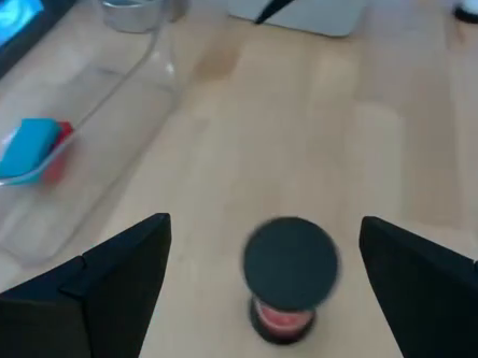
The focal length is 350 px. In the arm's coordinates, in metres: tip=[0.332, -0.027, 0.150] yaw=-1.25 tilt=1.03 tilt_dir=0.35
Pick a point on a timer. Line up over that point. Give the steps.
Timer: pixel (291, 273)
Going straight down, the gripper lands at: (260, 294)
Gap right in the picture ≈ 0.014 m
Gap up in the picture ≈ 0.009 m
Picture right, in the arm's axes = (cos(yaw), sin(yaw)) = (cos(-1.25), sin(-1.25)) = (0.315, -0.949)
Picture up, in the arm's axes = (-sin(yaw), cos(yaw)) = (0.949, 0.315)
Move = gap right · picture right + gap up · picture up = 0.014 · (0.315, -0.949) + 0.009 · (0.949, 0.315) = (0.013, -0.010) m
Goal = tip + move = (0.332, -0.027) + (0.013, -0.010) = (0.345, -0.037) m
Distance to move = √(0.013² + (-0.010)²) = 0.016 m
Lined up to begin with (within 0.02 m)? 0.016 < 0.02, so yes
